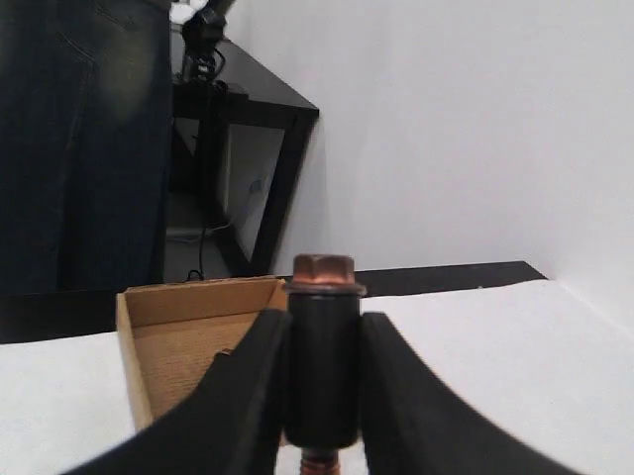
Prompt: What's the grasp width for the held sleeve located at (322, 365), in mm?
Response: Somewhere near 15 mm.

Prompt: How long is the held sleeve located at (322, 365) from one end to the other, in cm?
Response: I'd put the held sleeve located at (322, 365) at 3.2 cm.

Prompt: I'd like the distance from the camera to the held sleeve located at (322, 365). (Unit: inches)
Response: About 4.2 in from the camera.

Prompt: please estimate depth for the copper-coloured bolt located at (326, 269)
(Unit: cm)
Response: About 11.1 cm from the camera.

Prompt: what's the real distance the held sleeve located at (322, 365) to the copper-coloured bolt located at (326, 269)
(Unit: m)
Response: Approximately 0.021 m.

